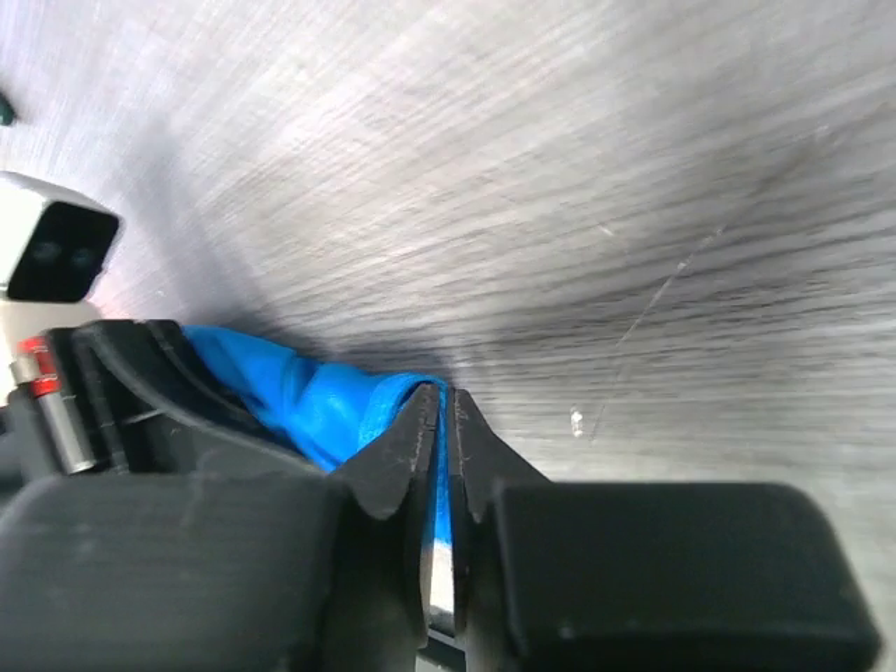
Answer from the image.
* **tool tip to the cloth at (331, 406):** 4.3 cm
